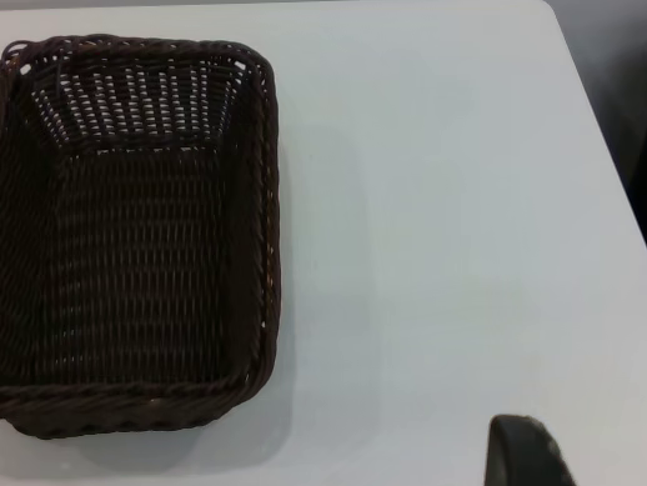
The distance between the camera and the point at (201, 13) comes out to 765mm.
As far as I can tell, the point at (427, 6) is 778mm from the camera.
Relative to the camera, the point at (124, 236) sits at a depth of 589mm.
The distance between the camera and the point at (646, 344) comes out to 550mm.
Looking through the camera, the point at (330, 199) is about 624mm away.
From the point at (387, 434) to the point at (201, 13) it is 472mm.
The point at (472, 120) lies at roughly 683mm from the camera.
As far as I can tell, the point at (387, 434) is 503mm from the camera.
